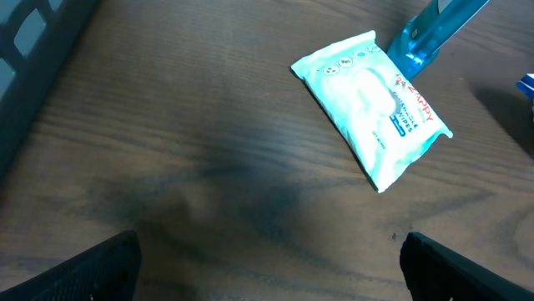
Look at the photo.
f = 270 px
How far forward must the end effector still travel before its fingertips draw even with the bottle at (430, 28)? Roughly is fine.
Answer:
18 cm
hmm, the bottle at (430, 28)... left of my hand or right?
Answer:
Right
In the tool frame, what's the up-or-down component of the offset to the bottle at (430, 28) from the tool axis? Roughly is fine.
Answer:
Up 7 cm
